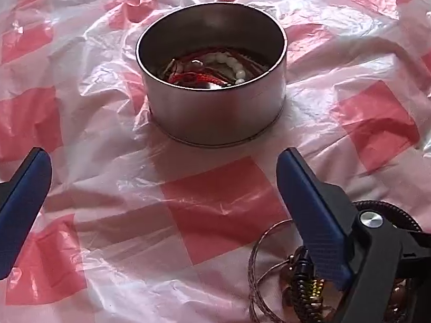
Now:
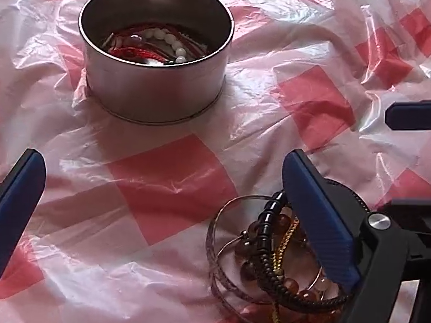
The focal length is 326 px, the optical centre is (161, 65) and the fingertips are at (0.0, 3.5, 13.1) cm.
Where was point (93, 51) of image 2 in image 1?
[148, 77]
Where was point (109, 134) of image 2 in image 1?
[167, 157]
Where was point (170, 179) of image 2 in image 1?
[220, 200]
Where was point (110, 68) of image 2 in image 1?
[165, 93]
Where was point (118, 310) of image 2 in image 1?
out of view
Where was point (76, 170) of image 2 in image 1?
[131, 189]
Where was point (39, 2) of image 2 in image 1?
[106, 32]
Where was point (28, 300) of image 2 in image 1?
[70, 307]
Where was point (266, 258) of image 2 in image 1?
[303, 285]
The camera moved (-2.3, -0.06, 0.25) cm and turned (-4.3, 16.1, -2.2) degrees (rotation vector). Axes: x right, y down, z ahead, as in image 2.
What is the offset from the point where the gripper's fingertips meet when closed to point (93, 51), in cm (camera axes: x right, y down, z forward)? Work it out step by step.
In image 1: (148, 77)
Lens distortion: small
With the camera's turn undone = (148, 77) rotated by (4.3, -16.1, 2.2) degrees = (53, 50)
Shift in x = 53 - 93 = -40 px
Pixels from centre = 53 - 161 = -108 px
Depth = (focal length * move right - pixels from centre * move ahead) / shift = (326 * (-2.3) - (-108) * 0.25) / (-40) = (-749.8 - (-27)) / (-40) = -722.8 / (-40) = 18.1 cm
Right of the camera = (x - centre x) * depth / focal length = (93 - 161) * 18.1 / 326 = -3.8 cm
Down from the camera = (y - centre y) * depth / focal length = (51 - 65) * 18.1 / 326 = -0.8 cm
From the fingertips = (right, down, depth) - fingertips = (-3.8, -0.8, 18.1) - (0.0, 3.5, 13.1) = (-3.8, -4.3, 5.0) cm
Between the fingers? no
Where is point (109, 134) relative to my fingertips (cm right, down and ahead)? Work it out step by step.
In image 1: (167, 157)
Lens distortion: small
With the camera's turn undone = (167, 157) rotated by (4.3, -16.1, 2.2) degrees = (71, 132)
Shift in x = 71 - 109 = -38 px
Pixels from centre = 71 - 161 = -90 px
Depth = (focal length * move right - pixels from centre * move ahead) / shift = (326 * (-2.3) - (-90) * 0.25) / (-38) = (-749.8 - (-22.5)) / (-38) = -727.3 / (-38) = 19.1 cm
Right of the camera = (x - centre x) * depth / focal length = (109 - 161) * 19.1 / 326 = -3.0 cm
Down from the camera = (y - centre y) * depth / focal length = (134 - 65) * 19.1 / 326 = 4.0 cm
From the fingertips = (right, down, depth) - fingertips = (-3.0, 4.0, 19.1) - (0.0, 3.5, 13.1) = (-3.0, 0.5, 6.0) cm
Between the fingers? no
